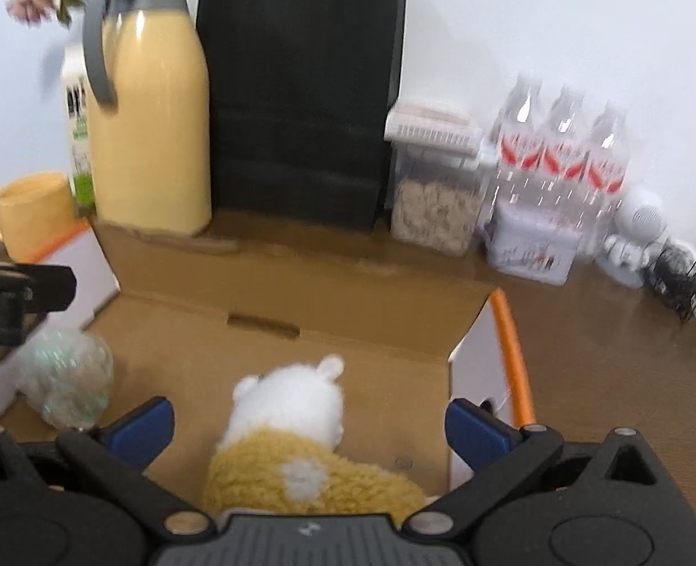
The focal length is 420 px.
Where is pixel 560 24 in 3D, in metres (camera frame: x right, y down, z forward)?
(0.292, -0.345, 0.426)

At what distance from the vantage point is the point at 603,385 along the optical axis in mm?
313

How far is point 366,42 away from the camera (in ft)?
1.31

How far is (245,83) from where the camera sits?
460 mm

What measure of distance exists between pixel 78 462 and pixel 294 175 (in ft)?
1.51

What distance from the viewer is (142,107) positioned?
13.58 inches

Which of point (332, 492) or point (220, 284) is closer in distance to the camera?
point (332, 492)

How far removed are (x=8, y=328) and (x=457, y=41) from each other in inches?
22.30

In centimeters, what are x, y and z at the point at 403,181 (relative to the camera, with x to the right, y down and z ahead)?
(6.4, -11.5, 46.2)

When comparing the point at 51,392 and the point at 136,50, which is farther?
the point at 136,50

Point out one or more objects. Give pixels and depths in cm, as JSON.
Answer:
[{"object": "counter", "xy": [619, 358], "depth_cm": 35.0}, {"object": "yellow mug", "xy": [25, 212], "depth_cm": 33.8}, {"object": "yellow jug", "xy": [148, 123], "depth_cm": 35.6}, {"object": "open cardboard box", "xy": [288, 291], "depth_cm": 30.6}, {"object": "black paper bag", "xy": [305, 83], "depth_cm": 44.3}, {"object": "plush sheep", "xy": [305, 448], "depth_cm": 16.7}]

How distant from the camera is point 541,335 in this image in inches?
14.47

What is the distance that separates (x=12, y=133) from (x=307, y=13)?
0.77 m

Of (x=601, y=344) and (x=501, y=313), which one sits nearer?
(x=501, y=313)

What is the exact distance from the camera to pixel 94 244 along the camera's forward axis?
30.7 centimetres

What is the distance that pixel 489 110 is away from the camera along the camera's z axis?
51.5 cm

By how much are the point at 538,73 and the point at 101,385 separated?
0.59 metres

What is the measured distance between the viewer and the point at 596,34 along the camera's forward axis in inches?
16.40
